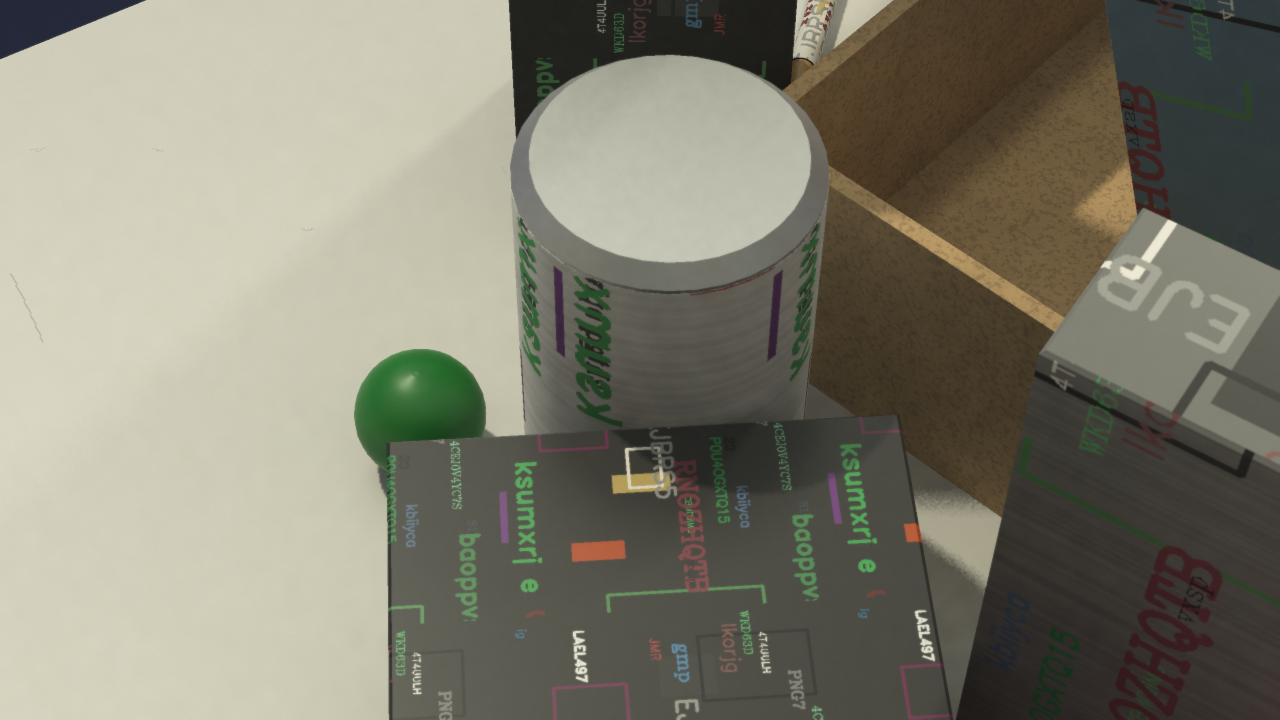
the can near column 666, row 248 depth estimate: 0.46 m.
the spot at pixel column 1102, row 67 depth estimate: 0.66 m.
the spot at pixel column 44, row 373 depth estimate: 0.60 m.
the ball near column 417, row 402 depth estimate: 0.55 m.
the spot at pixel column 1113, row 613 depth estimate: 0.43 m.
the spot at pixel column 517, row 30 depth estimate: 0.56 m.
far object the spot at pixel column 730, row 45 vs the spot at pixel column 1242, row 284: The spot at pixel column 730, row 45.
